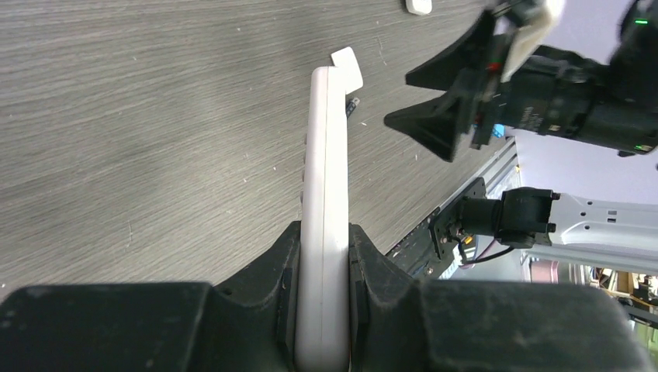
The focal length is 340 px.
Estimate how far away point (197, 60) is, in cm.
27.8
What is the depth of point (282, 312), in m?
0.08
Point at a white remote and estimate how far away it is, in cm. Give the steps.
Position in the image: (323, 170)
Opposite edges: (302, 208), (347, 210)
Apparent size = √((347 - 302)² + (210 - 208)²) = 45 px
Physical size ≈ 1.6 cm
Distance from the camera = focal length × physical size / apparent size = 340 × 1.6 / 45 = 12.1 cm
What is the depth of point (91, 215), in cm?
23.0
